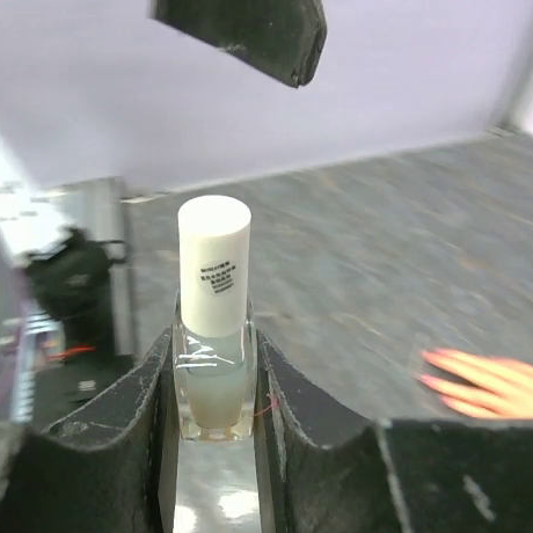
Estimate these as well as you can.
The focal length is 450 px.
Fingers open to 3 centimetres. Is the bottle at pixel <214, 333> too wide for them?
nope
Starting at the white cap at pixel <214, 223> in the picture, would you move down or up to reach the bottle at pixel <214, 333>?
down
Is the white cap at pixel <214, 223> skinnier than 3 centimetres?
yep
